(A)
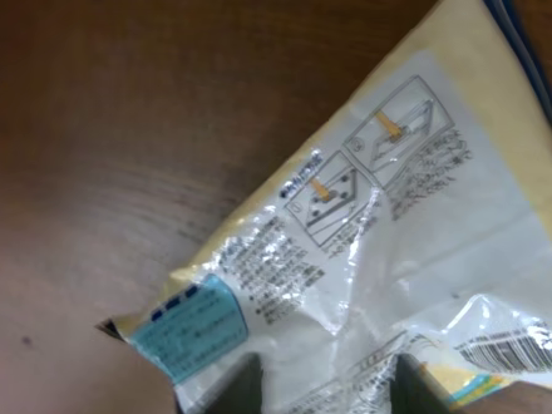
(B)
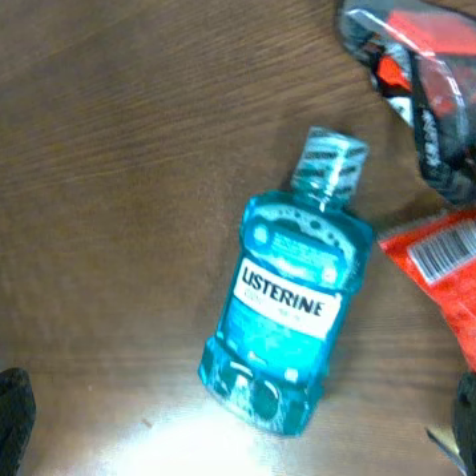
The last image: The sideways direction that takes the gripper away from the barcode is left.
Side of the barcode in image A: right.
